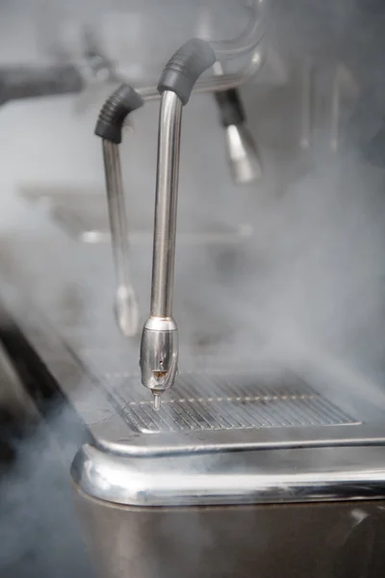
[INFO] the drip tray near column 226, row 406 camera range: 69.2 cm
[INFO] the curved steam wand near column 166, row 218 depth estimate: 57.6 cm
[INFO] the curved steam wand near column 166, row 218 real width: 0.9 cm
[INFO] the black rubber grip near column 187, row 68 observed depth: 58.7 cm
